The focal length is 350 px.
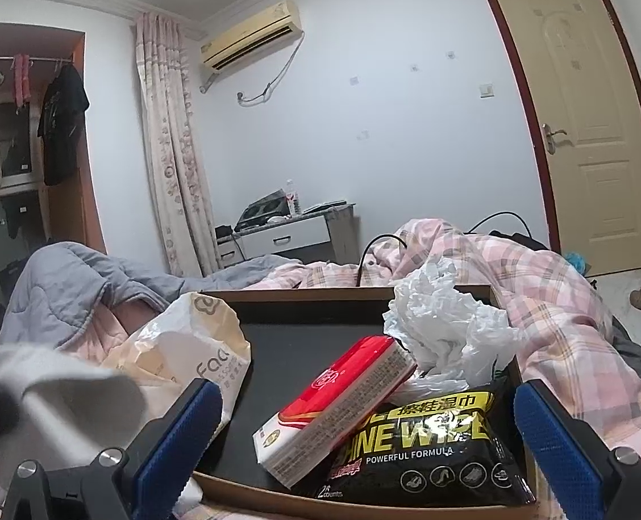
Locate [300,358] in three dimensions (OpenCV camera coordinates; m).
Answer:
(-0.019, 0.085, 0.296)

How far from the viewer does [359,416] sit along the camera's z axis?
165 millimetres

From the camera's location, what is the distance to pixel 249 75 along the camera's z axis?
237.4cm

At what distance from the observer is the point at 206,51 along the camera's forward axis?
7.543ft

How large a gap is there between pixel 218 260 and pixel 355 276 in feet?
5.707

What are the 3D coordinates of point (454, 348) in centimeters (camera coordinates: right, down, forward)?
(8.3, 5.5, 20.2)

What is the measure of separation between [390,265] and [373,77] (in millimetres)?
1885

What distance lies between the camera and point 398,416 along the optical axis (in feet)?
0.509

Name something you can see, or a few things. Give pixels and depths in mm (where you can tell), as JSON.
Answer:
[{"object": "crinkled plastic bag", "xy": [446, 327], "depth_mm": 202}, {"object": "glossy wipes pack", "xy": [435, 455], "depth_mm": 128}, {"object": "cloth", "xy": [43, 401]}]

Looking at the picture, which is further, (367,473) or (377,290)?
(377,290)

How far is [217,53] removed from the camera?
2.271 metres

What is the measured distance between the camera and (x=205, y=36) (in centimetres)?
242.6

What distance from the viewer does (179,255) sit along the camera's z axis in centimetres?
193.7

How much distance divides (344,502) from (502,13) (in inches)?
99.35

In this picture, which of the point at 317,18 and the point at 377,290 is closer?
the point at 377,290

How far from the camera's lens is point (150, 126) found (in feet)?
6.096

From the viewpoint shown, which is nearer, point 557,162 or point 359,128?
point 557,162

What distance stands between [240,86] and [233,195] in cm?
86.3
